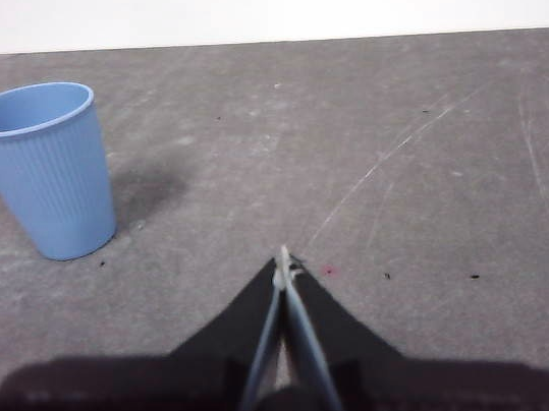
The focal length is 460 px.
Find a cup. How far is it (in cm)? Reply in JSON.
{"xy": [33, 135], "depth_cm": 24.3}
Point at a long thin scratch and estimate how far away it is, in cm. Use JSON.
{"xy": [417, 133], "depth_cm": 44.5}
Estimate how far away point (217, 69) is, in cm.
65.1
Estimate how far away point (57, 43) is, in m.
0.767
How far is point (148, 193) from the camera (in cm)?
39.7
